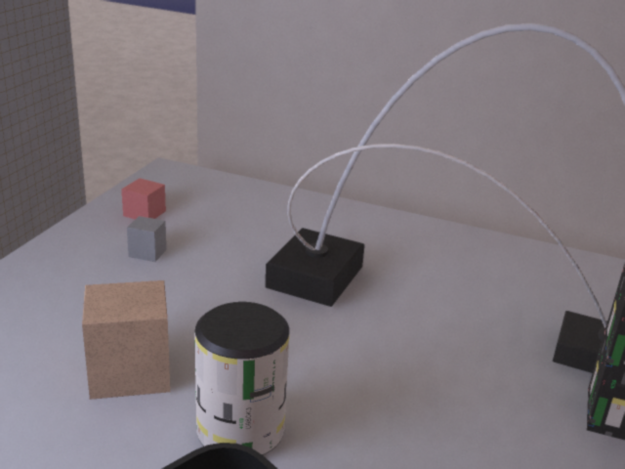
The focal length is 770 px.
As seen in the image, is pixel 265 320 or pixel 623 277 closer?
pixel 265 320

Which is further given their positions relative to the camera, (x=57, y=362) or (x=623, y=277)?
(x=57, y=362)

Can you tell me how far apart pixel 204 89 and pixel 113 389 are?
676 millimetres

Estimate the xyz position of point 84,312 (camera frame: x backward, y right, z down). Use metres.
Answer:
(-0.654, -0.194, 0.066)

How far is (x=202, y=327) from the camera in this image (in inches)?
23.46

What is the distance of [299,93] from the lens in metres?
1.185

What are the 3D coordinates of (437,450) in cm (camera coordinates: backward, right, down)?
(-64.8, 10.6, 18.2)

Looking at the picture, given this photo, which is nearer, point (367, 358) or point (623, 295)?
point (623, 295)

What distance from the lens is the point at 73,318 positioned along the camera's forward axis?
0.784 metres

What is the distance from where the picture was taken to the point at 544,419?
69.0cm

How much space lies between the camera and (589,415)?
68.2 cm

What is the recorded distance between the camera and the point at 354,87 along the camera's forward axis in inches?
45.21

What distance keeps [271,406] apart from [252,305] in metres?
0.083

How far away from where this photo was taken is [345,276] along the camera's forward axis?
846mm

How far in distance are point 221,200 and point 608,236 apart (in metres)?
0.555

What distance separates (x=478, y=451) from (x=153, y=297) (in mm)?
309

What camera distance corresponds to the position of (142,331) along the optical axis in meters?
0.655
